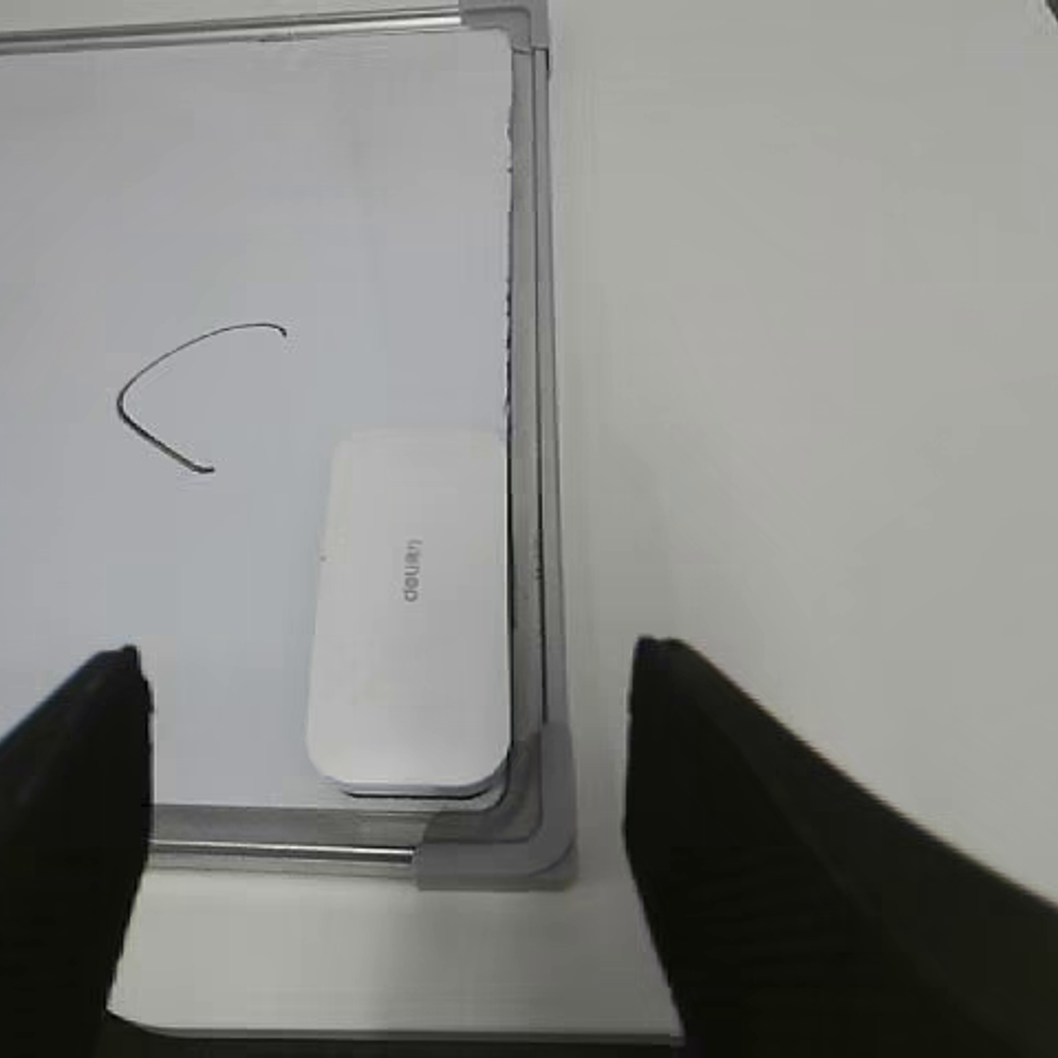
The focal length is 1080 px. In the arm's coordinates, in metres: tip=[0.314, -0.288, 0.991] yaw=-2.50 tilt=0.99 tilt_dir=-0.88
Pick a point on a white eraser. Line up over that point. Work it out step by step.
White eraser: pixel (411, 671)
Going straight down, the gripper lands at: (435, 995)
Offset right in the image: about -0.003 m
Offset up in the image: about 0.093 m
Image right, in the arm's axes = (cos(yaw), sin(yaw)) = (cos(-2.50), sin(-2.50)) = (-0.801, -0.598)
Image up, in the arm's axes = (-sin(yaw), cos(yaw)) = (0.598, -0.801)
Move = offset right * image right + offset up * image up = -0.003 * (-0.801, -0.598) + 0.093 * (0.598, -0.801) = (0.058, -0.073) m
Target = tip + move = (0.314, -0.288) + (0.058, -0.073) = (0.372, -0.361) m
Distance to move = sqrt(0.058^2 + (-0.073)^2) = 0.093 m
Lined up before moving (within 0.02 m)? 0.093 >= 0.02, so no
